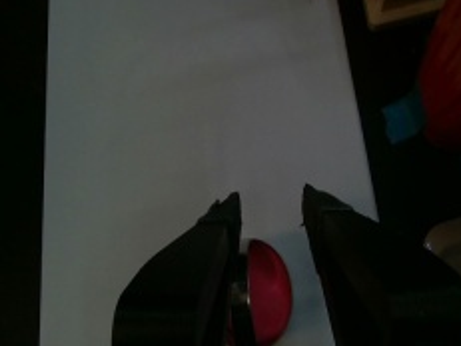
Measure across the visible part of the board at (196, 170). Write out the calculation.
True size ≈ 25.6 cm
Edge pixels: (44, 166), (369, 175)
Apparent size = √((369 − 44)² + (175 − 166)²) = 325 px
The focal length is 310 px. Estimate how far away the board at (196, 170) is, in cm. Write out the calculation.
Distance from the camera = focal length × true size / apparent size = 310 × 25.6 / 325 = 24.4 cm
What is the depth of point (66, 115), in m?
0.26
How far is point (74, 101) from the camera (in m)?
0.26
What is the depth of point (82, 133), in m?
0.25
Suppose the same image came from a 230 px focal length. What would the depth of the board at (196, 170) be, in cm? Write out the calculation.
Distance from the camera = focal length × true size / apparent size = 230 × 25.6 / 325 = 18.1 cm
